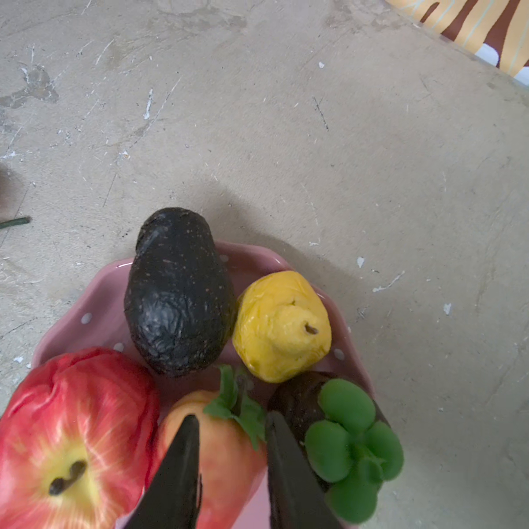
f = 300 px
- estimated width of the yellow lemon at x=282, y=327: 51 millimeters
- sensor-to-yellow lemon at x=282, y=327 distance: 138 millimeters
- dist the strawberry at x=220, y=453 to the dark avocado at x=178, y=293: 63 millimeters
- the strawberry at x=220, y=453 depth value: 119 millimeters
- range the red apple at x=69, y=440 to the yellow lemon at x=282, y=327: 93 millimeters
